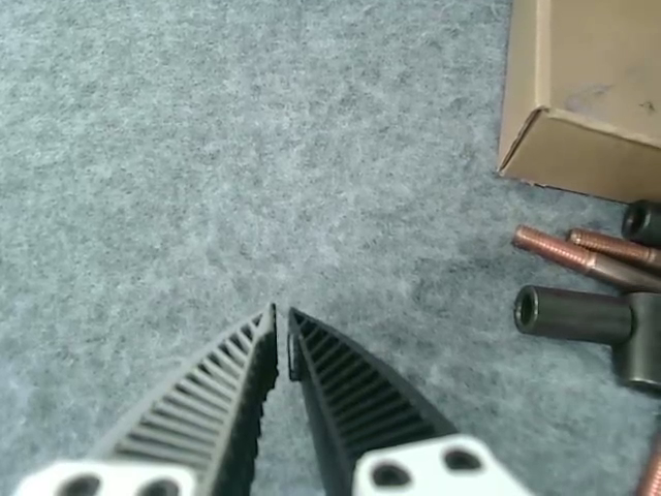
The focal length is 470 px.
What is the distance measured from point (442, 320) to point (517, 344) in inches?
1.04

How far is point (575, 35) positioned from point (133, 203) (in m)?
0.21

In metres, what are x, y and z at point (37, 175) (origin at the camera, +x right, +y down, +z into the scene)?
(-0.119, -0.032, 0.193)

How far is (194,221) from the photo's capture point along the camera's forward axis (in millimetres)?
180

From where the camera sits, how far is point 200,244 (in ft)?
0.58

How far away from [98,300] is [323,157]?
0.10 m

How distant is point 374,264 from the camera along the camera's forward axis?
17.2 cm

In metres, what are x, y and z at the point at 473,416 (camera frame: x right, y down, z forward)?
(0.049, 0.055, 0.157)

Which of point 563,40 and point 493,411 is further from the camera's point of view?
point 563,40

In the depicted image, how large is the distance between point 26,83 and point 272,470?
19.4 cm

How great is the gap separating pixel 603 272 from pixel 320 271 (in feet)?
0.33

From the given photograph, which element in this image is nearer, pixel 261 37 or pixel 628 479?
pixel 628 479

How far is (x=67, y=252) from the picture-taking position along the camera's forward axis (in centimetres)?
18.1

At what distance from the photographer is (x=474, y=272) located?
171 millimetres

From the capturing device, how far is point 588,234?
17.5 cm

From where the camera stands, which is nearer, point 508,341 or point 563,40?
point 508,341

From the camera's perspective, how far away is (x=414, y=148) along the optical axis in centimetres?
19.1

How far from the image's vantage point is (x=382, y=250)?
0.17 m

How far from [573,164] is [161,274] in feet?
0.53

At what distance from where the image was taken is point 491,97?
7.88 inches

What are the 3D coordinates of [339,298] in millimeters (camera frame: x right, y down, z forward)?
(4, 16, 167)
